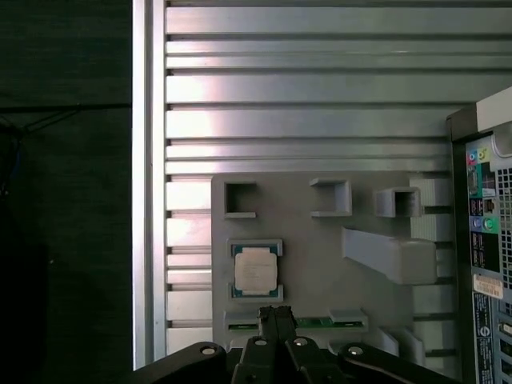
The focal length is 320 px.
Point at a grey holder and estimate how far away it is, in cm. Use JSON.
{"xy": [406, 260], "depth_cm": 20.5}
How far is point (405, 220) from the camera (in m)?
0.35
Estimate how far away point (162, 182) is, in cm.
35.0
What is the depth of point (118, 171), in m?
1.20
